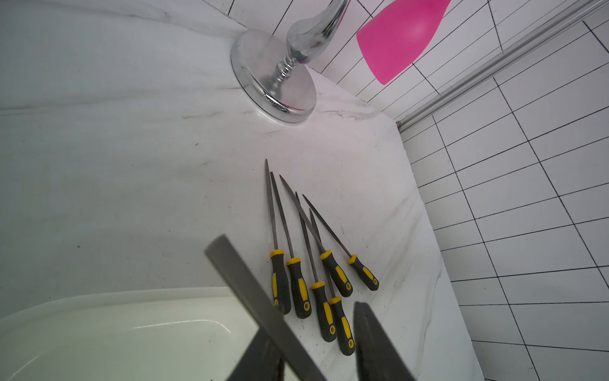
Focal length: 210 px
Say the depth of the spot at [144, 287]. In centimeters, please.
16.5
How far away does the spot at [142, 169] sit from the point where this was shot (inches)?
7.6
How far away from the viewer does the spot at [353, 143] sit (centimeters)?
48.6
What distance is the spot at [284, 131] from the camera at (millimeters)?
340
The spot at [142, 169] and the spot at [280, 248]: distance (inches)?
6.2
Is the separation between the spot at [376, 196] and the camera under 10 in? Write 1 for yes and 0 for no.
0
